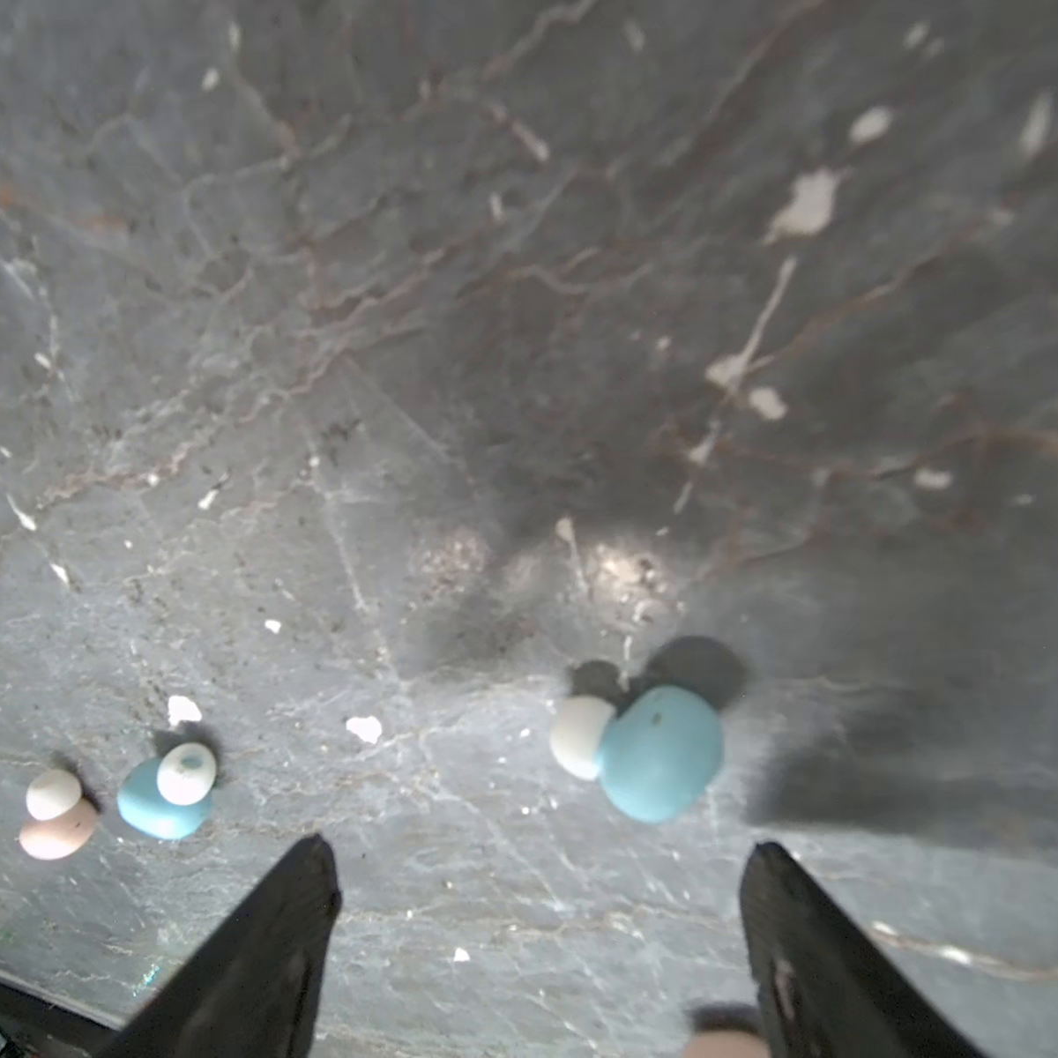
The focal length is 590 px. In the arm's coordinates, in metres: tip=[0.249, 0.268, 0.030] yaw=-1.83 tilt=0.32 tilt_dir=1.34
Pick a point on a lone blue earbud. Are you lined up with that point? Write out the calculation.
Lone blue earbud: pixel (662, 756)
Spot straight below the gripper: (568, 769)
Offset right in the picture ≈ 0.017 m
Offset up in the picture ≈ 0.018 m
Picture right, in the arm's axes = (cos(yaw), sin(yaw)) = (cos(-1.83), sin(-1.83)) = (-0.256, -0.967)
Picture up, in the arm's axes = (-sin(yaw), cos(yaw)) = (0.967, -0.256)
Move = offset right × picture right + offset up × picture up = 0.017 × (-0.256, -0.967) + 0.018 × (0.967, -0.256) = (0.013, -0.021) m
New position = tip + move = (0.249, 0.268) + (0.013, -0.021) = (0.262, 0.247) m
Length of the move = √(0.013² + (-0.021)²) = 0.025 m
Lined up (within 0.02 m)? 0.025 ≥ 0.02, so no
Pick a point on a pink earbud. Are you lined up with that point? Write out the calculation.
Pink earbud: pixel (55, 830)
Spot straight below the gripper: (568, 769)
Offset right in the picture ≈ -0.144 m
Offset up in the picture ≈ -0.058 m
Picture right, in the arm's axes = (cos(yaw), sin(yaw)) = (cos(-1.83), sin(-1.83)) = (-0.256, -0.967)
Picture up, in the arm's axes = (-sin(yaw), cos(yaw)) = (0.967, -0.256)
Move = offset right × picture right + offset up × picture up = -0.144 × (-0.256, -0.967) + (-0.058) × (0.967, -0.256) = (-0.019, 0.154) m
New position = tip + move = (0.249, 0.268) + (-0.019, 0.154) = (0.230, 0.422) m
Length of the move = √((-0.019)² + 0.154²) = 0.155 m
Lined up (within 0.02 m)? 0.155 ≥ 0.02, so no
